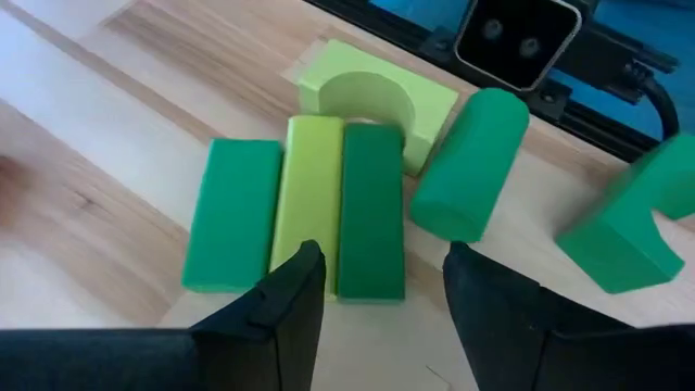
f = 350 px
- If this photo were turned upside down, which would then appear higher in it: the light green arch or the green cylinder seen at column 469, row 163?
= the green cylinder
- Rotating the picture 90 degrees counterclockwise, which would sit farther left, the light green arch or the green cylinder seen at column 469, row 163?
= the light green arch
